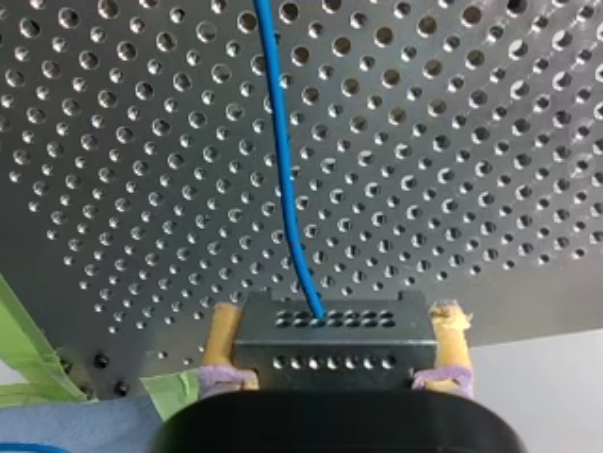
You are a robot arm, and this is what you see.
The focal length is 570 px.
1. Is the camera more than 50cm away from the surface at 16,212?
No.
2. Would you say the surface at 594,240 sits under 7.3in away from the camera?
No.
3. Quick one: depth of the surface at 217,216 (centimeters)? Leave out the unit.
32.9
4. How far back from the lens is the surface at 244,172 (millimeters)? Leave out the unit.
312
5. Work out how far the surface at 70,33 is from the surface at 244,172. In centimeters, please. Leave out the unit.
10.4
